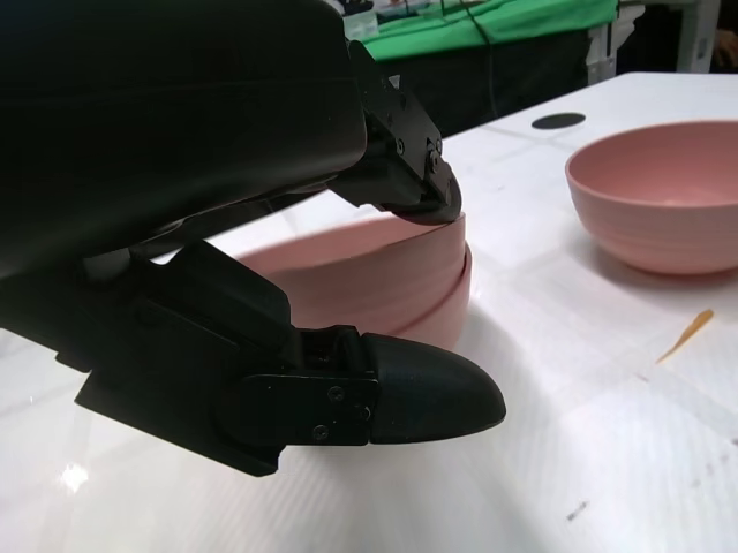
Query: Is the surface at (519, 126) nearer to the camera than the surface at (397, 33), or the other way round?
Result: surface at (519, 126)
Query: Need to know if the surface at (191, 172) is further from the camera than the surface at (16, 396). (yes/no)
Result: No.
Query: Which is closer to the camera if you compare the surface at (647, 65) and the surface at (685, 348)?
Result: surface at (685, 348)
